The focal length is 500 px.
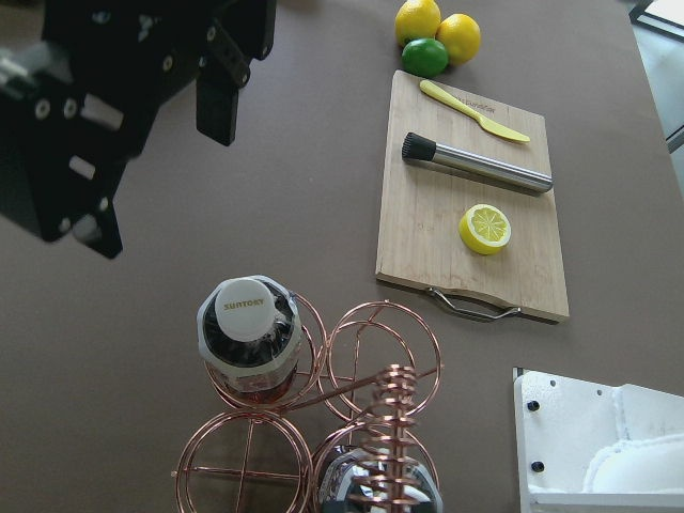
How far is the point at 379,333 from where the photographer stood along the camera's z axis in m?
0.53

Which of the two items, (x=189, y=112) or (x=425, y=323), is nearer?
(x=425, y=323)

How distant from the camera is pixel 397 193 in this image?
23.72 inches

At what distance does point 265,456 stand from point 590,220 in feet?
1.76

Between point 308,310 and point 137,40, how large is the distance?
1.196 feet

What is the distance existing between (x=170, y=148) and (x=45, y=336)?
237 millimetres

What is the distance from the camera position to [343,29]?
73.0cm

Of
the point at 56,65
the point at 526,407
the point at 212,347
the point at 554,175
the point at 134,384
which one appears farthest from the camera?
the point at 554,175

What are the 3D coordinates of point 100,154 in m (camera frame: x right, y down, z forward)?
(-0.089, -0.039, 0.183)

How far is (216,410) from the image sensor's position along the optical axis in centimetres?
44.6

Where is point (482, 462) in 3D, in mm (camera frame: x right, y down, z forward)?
(139, 201, 492)

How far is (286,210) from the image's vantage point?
1.844ft

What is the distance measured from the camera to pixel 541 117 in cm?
75.2

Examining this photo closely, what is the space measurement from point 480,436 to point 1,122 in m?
0.48

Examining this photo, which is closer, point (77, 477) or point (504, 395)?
point (77, 477)

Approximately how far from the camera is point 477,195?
0.64 m

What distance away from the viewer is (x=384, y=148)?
0.65 metres

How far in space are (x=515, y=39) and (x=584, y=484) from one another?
2.290 ft

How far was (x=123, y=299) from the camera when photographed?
468 millimetres

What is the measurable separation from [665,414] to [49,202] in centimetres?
58.3

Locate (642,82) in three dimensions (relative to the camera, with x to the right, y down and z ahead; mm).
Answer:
(543, -319, 894)

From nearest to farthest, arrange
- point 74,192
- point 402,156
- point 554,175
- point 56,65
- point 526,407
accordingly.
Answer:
point 56,65 → point 74,192 → point 526,407 → point 402,156 → point 554,175

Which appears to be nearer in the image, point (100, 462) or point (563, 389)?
point (100, 462)
